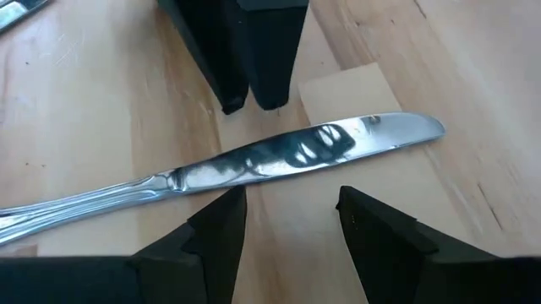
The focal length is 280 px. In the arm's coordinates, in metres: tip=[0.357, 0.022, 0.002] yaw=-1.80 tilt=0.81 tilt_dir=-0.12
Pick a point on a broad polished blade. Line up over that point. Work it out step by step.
Broad polished blade: pixel (318, 147)
Going straight down, the gripper lands at: (298, 209)
Error right in the image ≈ 0.011 m
Error up in the image ≈ 0.024 m
Image right, in the arm's axes = (cos(yaw), sin(yaw)) = (cos(-1.80), sin(-1.80)) = (-0.227, -0.974)
Image up, in the arm's axes = (-sin(yaw), cos(yaw)) = (0.974, -0.227)
Move = error right * image right + error up * image up = 0.011 * (-0.227, -0.974) + 0.024 * (0.974, -0.227) = (0.021, -0.016) m
New position = tip + move = (0.357, 0.022) + (0.021, -0.016) = (0.378, 0.006) m
Length of the move = sqrt(0.021^2 + (-0.016)^2) = 0.026 m
Lined up already (within 0.02 m)? 0.026 >= 0.02, so no
